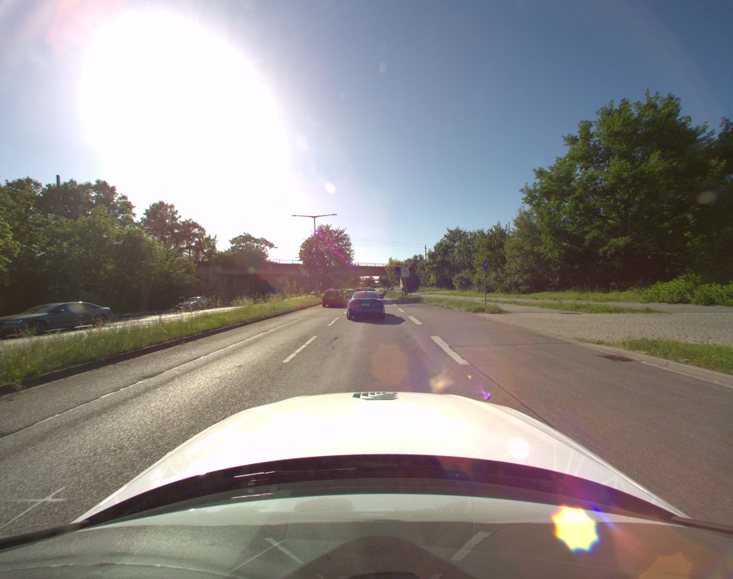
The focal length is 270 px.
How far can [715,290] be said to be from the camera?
37.1 ft

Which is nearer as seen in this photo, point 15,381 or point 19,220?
point 15,381

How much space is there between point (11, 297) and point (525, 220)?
1807 inches

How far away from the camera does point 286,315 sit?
1693 cm

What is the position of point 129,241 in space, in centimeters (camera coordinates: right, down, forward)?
(-2445, -460, 2771)

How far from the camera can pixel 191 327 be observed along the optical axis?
9.27 m

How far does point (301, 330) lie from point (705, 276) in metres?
20.8

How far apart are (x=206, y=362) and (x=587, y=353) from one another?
8416mm

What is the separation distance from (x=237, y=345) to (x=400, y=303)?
836 inches

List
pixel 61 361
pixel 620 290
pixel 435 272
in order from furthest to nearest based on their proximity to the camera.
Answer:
pixel 435 272, pixel 620 290, pixel 61 361

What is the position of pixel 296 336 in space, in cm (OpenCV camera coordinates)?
(-250, 160, 909)

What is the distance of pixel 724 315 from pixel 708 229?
9125mm

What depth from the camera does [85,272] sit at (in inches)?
959

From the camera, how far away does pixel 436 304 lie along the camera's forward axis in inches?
890

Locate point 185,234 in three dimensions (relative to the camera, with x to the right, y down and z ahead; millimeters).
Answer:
(-34533, -9712, 50861)

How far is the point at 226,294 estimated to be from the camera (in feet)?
147

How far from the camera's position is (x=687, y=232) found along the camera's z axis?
14.7 m

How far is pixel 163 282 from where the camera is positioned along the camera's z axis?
31.5 m

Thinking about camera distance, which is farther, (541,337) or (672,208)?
(672,208)

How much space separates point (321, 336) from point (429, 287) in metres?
51.4

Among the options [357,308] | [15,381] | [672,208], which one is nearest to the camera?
[15,381]

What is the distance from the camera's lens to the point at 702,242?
15.4 metres

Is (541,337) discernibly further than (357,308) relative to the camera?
No
